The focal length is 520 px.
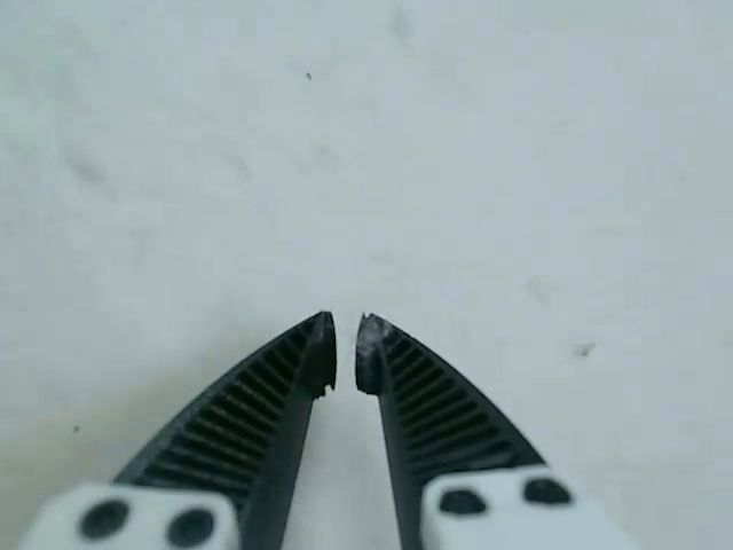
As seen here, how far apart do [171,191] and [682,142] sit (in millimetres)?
157

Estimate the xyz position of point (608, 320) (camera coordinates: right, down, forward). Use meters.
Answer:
(0.072, 0.016, 0.152)

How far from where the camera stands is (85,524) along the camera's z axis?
0.237ft

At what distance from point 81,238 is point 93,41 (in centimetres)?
5.6

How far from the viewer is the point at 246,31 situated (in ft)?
0.498

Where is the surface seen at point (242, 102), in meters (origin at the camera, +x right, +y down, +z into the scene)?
(-0.033, -0.046, 0.148)

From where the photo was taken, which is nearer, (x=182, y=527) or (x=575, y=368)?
(x=182, y=527)

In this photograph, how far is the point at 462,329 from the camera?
145 millimetres

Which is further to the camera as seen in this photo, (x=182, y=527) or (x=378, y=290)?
(x=378, y=290)

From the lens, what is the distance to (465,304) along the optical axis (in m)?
0.146

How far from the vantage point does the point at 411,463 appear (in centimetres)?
8.9

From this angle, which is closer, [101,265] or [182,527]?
[182,527]

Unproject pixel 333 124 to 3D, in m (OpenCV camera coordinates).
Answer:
(-0.007, -0.041, 0.150)

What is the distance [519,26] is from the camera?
0.542 feet

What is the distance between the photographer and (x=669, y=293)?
156 mm

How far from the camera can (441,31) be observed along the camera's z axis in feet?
0.528

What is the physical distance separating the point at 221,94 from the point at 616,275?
126mm

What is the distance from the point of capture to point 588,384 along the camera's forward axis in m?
0.147

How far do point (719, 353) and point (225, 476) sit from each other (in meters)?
0.147

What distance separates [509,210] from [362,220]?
44 millimetres

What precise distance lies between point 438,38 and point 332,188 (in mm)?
59
